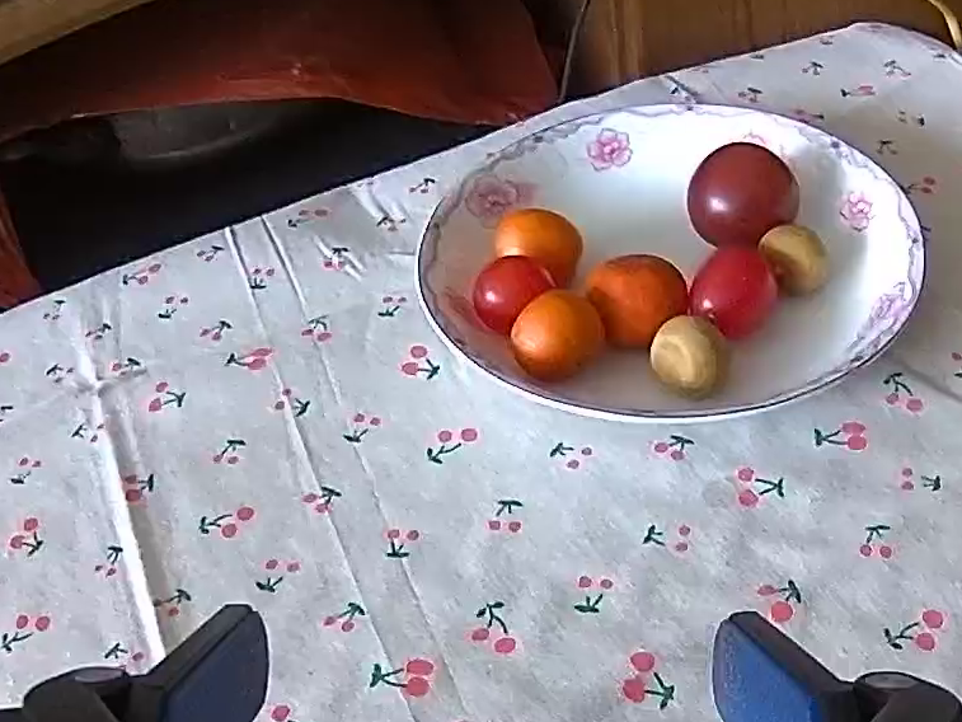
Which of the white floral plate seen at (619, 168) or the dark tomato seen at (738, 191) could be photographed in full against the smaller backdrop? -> The dark tomato
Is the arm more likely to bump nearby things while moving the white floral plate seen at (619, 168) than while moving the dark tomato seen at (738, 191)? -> Yes
